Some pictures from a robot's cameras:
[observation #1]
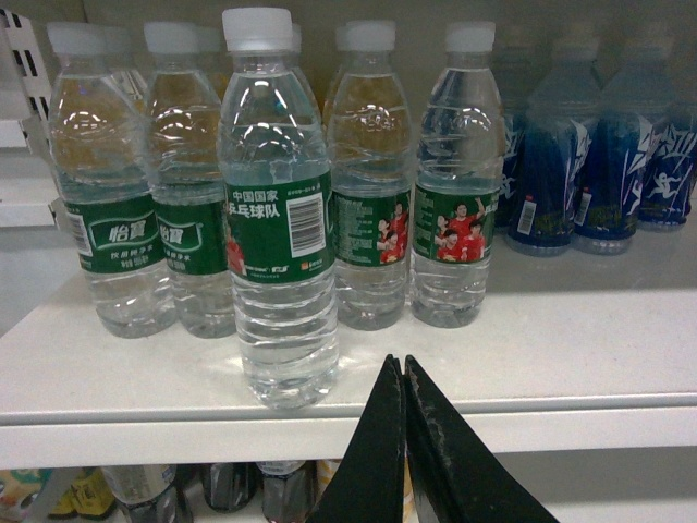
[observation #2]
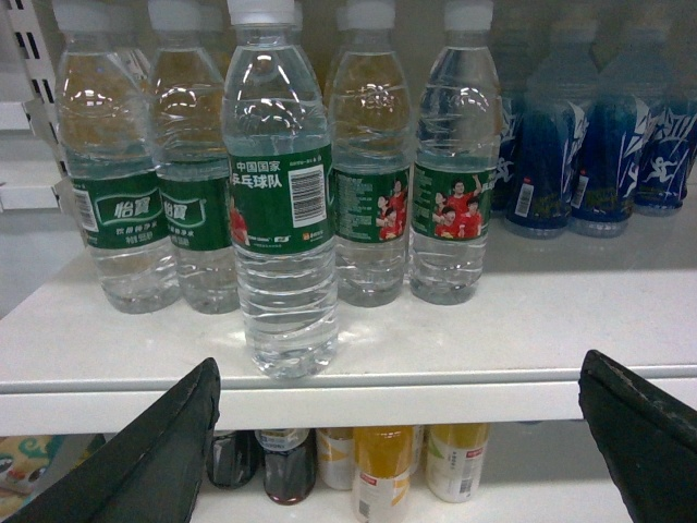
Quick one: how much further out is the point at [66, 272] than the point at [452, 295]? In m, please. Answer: approximately 0.056 meters
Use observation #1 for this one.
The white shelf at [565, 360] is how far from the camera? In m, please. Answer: approximately 0.330 meters
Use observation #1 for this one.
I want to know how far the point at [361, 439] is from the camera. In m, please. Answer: approximately 0.071 meters
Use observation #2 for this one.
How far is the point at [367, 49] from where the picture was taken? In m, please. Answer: approximately 0.289 meters
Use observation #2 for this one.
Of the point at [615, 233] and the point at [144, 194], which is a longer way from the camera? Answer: the point at [615, 233]
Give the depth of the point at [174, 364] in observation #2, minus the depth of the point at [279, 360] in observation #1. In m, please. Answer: 0.043 meters
